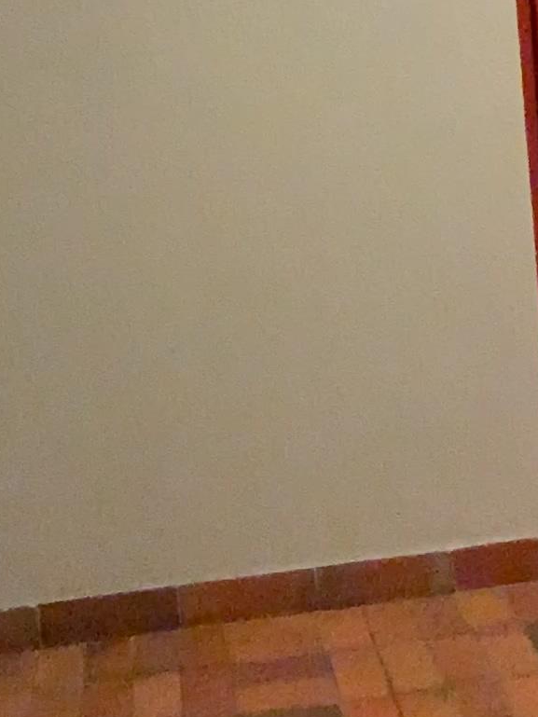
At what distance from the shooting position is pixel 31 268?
10.2ft

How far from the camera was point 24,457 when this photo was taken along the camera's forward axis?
3212mm

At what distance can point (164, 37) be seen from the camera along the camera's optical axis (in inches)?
118

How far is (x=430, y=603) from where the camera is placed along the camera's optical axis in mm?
3285

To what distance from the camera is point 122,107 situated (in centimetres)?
304

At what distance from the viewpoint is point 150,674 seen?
310cm

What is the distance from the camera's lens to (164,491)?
129 inches

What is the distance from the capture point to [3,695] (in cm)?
308

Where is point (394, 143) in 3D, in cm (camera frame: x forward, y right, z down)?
(310, 27, -45)

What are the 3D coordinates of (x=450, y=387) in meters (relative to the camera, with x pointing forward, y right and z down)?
(3.26, 0.39, 0.06)

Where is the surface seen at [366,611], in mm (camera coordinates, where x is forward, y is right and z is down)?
(3280, 209, 531)

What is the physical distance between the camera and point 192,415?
3225 millimetres
